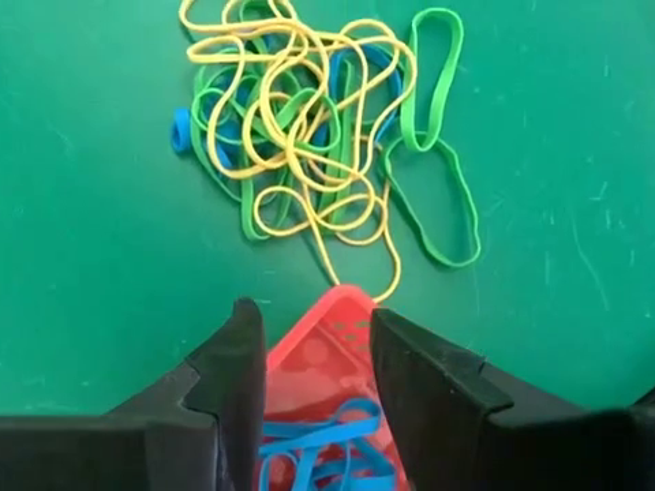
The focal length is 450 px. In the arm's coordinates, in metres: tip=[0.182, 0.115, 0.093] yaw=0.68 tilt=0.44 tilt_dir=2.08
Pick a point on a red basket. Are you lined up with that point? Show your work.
Red basket: pixel (324, 358)
Where the gripper would land: (284, 303)
Error right in the picture ≈ 0.018 m
Error up in the picture ≈ -0.026 m
Picture right, in the arm's axes = (cos(yaw), sin(yaw)) = (cos(0.68), sin(0.68)) = (0.778, 0.629)
Picture up, in the arm's axes = (-sin(yaw), cos(yaw)) = (-0.629, 0.778)
Move = error right * picture right + error up * picture up = 0.018 * (0.778, 0.629) + (-0.026) * (-0.629, 0.778) = (0.030, -0.009) m
Target = tip + move = (0.182, 0.115) + (0.030, -0.009) = (0.212, 0.106) m
Distance to move = sqrt(0.030^2 + (-0.009)^2) = 0.031 m
Lined up (within 0.02 m)? 0.031 >= 0.02, so no
